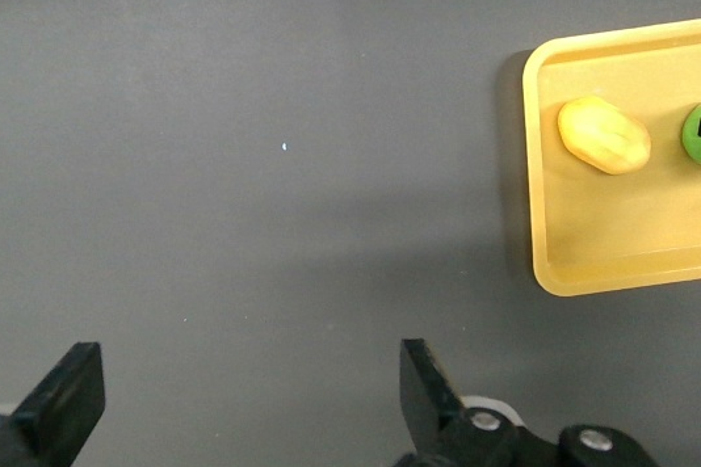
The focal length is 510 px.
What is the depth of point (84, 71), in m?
0.514
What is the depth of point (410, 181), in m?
0.533
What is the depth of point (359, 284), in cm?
55.0
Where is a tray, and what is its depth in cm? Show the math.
Location: (609, 234)
Edge pixels: (610, 32), (623, 287)
Apparent span = sqrt((623 - 610)^2 + (287 - 32)^2) = 255 px
Physical span: about 26.1 cm
Distance from the camera = focal length * physical span / apparent span = 510 * 26.1 / 255 = 52.2 cm
